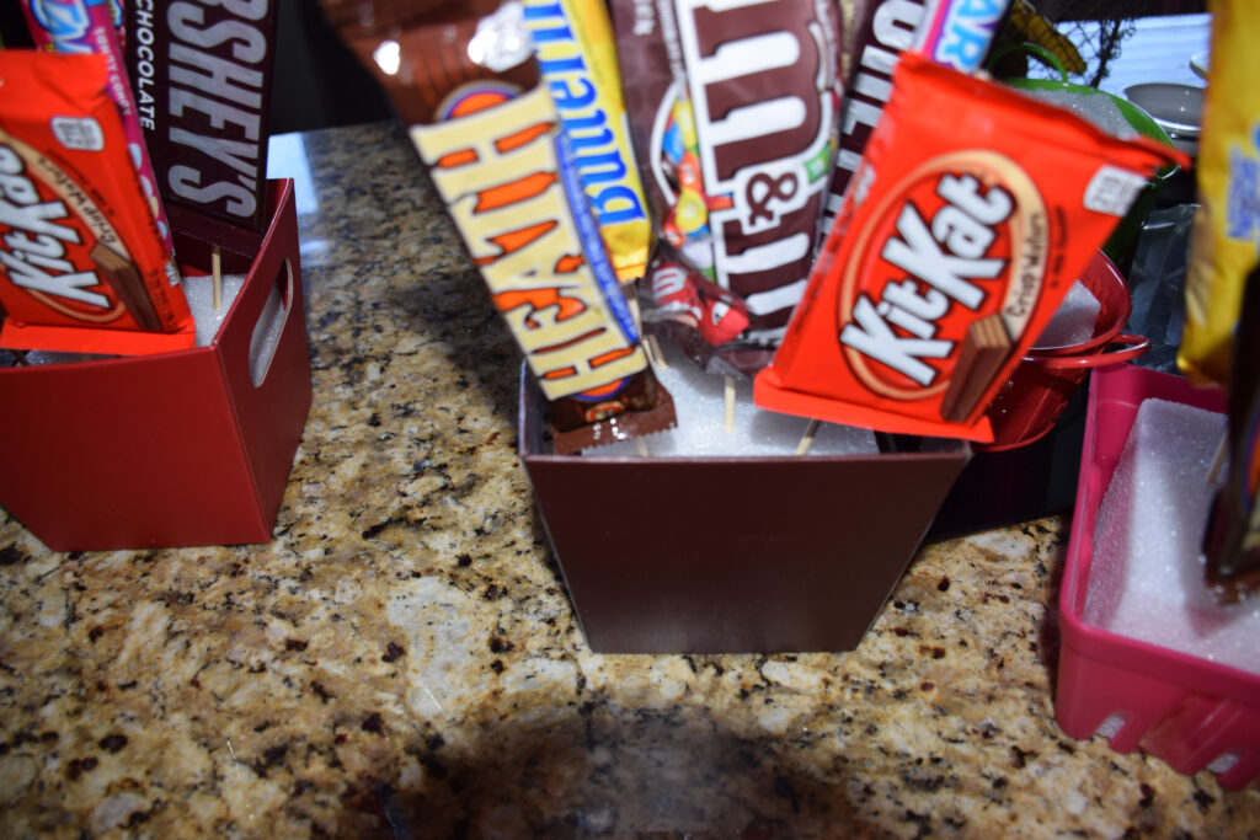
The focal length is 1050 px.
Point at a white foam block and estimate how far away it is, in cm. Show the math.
Location: (747, 422)
Edges: (588, 450), (879, 448)
Size in the image = √((879 - 588)² + (450 - 448)²) = 291 px
Actual size ≈ 10.1 cm
Depth = focal length × actual size / size in the image = 1050 × 10.1 / 291 = 36.4 cm
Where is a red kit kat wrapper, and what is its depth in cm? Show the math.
Location: (950, 253)
Edges: (826, 420), (1063, 110)
Size in the image = √((1063 - 826)² + (420 - 110)²) = 390 px
Actual size ≈ 10.7 cm
Depth = focal length × actual size / size in the image = 1050 × 10.7 / 390 = 28.8 cm
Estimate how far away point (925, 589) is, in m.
0.399
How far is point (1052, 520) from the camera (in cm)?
41.8
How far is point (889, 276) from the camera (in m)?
0.295
